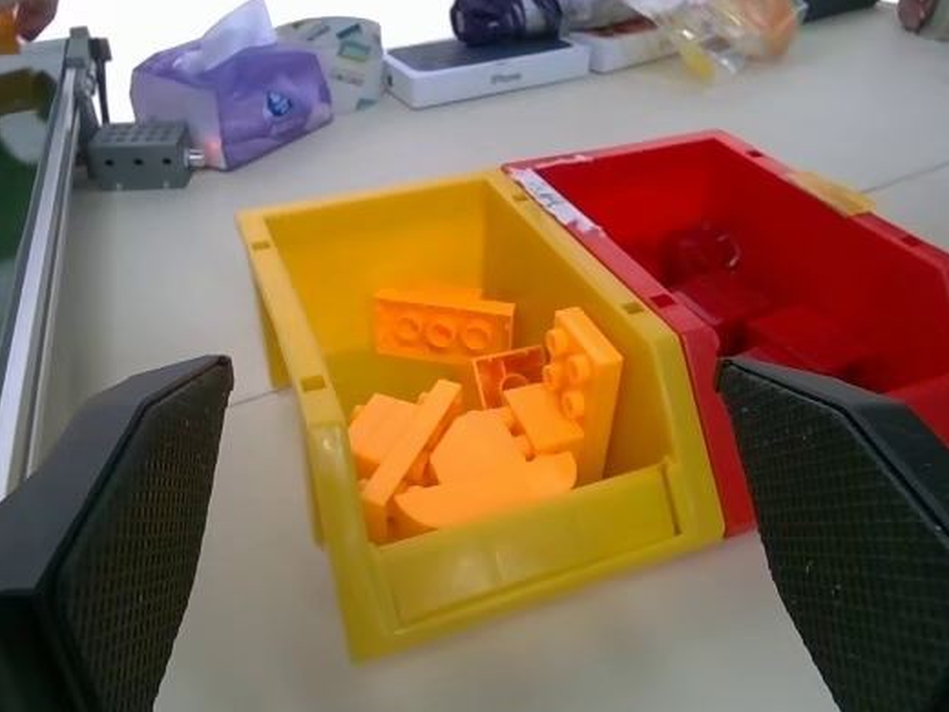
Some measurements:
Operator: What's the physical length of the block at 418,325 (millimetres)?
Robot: roughly 62 millimetres
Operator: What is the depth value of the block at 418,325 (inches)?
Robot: roughly 12.4 inches
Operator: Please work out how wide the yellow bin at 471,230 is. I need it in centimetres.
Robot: roughly 11.2 centimetres
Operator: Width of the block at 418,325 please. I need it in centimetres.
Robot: roughly 3.1 centimetres
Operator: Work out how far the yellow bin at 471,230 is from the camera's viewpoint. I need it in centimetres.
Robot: roughly 32.2 centimetres
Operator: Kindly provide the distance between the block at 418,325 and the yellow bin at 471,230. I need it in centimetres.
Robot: roughly 4.9 centimetres
